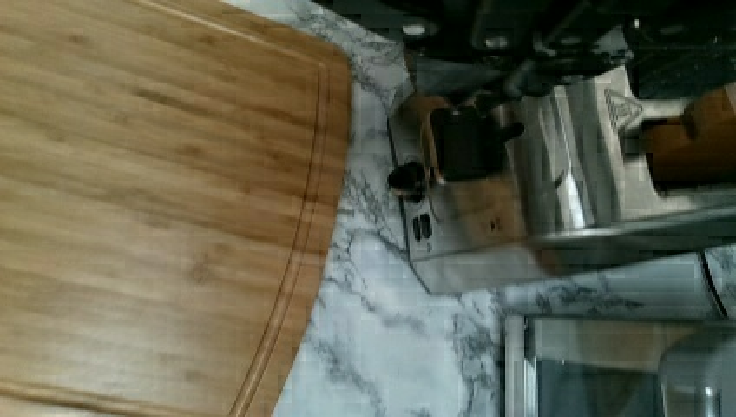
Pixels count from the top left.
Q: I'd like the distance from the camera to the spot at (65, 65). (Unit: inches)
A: approximately 13.6 in
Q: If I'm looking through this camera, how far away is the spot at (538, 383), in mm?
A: approximately 368 mm
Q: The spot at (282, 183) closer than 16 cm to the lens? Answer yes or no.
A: no
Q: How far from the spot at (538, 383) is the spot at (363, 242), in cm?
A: approximately 15.8 cm
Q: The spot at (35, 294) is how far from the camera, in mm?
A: approximately 319 mm
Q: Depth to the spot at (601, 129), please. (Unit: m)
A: approximately 0.265 m
